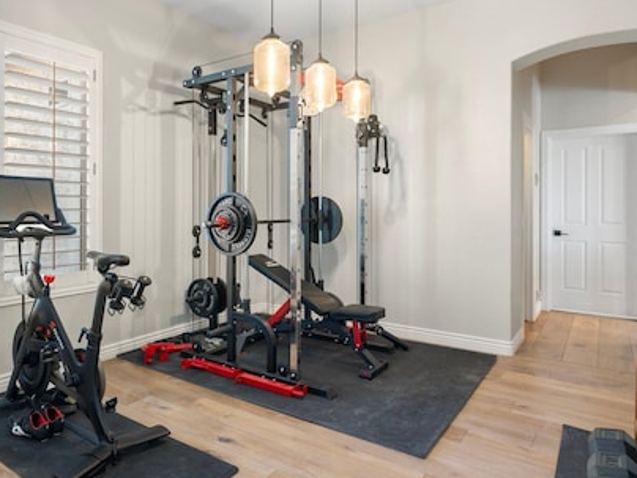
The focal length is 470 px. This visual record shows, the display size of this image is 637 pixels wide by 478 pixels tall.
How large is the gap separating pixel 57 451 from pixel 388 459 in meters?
1.61

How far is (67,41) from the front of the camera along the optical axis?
10.3 ft

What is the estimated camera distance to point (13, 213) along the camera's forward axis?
244 cm

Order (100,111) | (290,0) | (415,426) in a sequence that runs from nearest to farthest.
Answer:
(415,426), (100,111), (290,0)

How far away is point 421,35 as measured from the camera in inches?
171

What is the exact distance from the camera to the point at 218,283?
13.2 ft

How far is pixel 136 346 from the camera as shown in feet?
12.7

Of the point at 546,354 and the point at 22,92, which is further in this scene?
the point at 546,354

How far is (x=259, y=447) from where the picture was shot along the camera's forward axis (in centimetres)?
245

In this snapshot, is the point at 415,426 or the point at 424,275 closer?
the point at 415,426

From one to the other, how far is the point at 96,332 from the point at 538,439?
7.61ft

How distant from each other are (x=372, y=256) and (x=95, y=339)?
299 cm

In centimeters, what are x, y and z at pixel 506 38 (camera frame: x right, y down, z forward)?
(150, -163, 398)

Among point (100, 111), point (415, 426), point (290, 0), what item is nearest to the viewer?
point (415, 426)

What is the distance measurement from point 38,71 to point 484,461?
3.52 m

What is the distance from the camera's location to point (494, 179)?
4.12 meters

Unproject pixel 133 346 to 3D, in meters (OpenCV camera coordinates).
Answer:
(-1.56, 0.89, 3.85)

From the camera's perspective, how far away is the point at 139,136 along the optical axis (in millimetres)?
3771

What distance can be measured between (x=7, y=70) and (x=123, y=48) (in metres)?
1.02

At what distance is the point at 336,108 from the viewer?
4.87 meters

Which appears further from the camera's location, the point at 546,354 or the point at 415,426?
the point at 546,354

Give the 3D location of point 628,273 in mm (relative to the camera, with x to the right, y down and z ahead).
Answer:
(3303, 351, 5654)

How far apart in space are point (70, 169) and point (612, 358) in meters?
4.45
